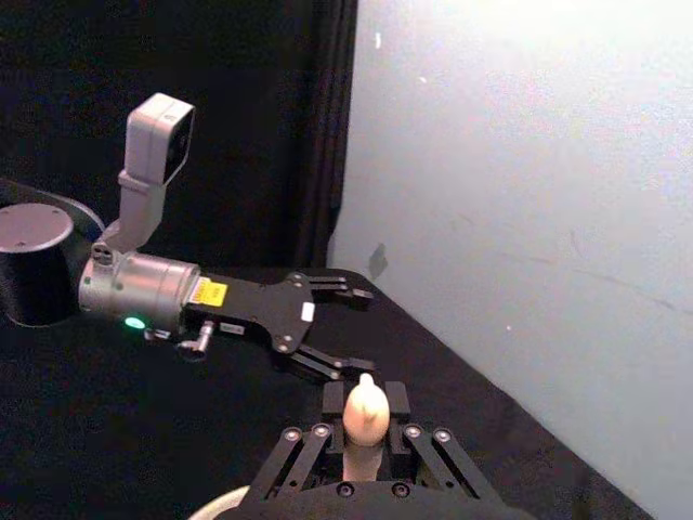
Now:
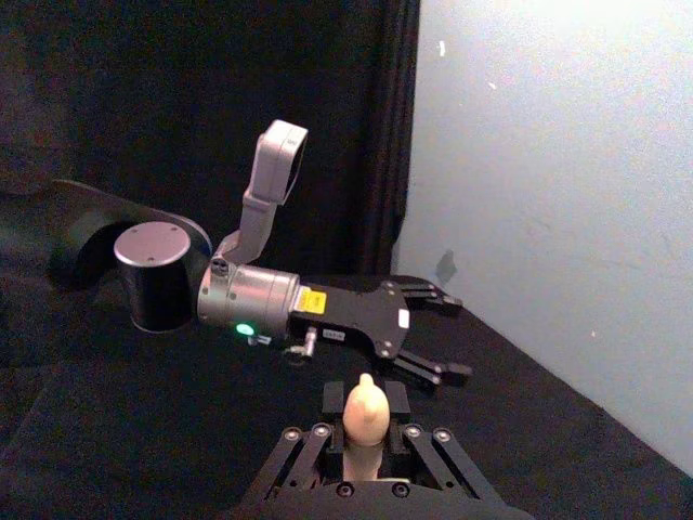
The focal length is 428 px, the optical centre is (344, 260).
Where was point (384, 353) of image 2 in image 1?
[282, 348]
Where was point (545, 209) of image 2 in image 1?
[468, 204]
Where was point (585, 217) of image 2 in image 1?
[503, 212]
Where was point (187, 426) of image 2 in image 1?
[75, 429]
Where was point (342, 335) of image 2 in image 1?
[241, 329]
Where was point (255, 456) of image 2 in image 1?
[148, 460]
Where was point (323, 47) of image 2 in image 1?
[257, 31]
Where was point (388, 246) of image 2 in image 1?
[324, 239]
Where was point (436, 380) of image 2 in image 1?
[335, 375]
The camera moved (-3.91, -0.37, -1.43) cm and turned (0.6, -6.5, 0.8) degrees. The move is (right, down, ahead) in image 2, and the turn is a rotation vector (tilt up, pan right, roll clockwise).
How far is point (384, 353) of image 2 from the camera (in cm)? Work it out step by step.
Same point in image 1: (282, 348)
Lens distortion: small
Corrected for the turn = (282, 348) rotated by (-0.6, 6.5, -0.8) degrees = (332, 352)
Parallax in x = 332 - 384 = -52 px
Pixels from centre = 332 - 344 = -12 px
Depth = (focal length * move right - pixels from centre * move ahead) / parallax = (428 * (-3.91) - (-12) * (-1.43)) / (-52) = (-1673.48 - 17.16) / (-52) = -1690.64 / (-52) = 32.5 cm
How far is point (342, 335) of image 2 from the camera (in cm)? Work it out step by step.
Same point in image 1: (241, 329)
Lens distortion: small
Corrected for the turn = (241, 329) rotated by (-0.6, 6.5, -0.8) degrees = (292, 333)
Parallax in x = 292 - 342 = -50 px
Pixels from centre = 292 - 344 = -52 px
Depth = (focal length * move right - pixels from centre * move ahead) / parallax = (428 * (-3.91) - (-52) * (-1.43)) / (-50) = (-1673.48 - 74.36) / (-50) = -1747.84 / (-50) = 35.0 cm
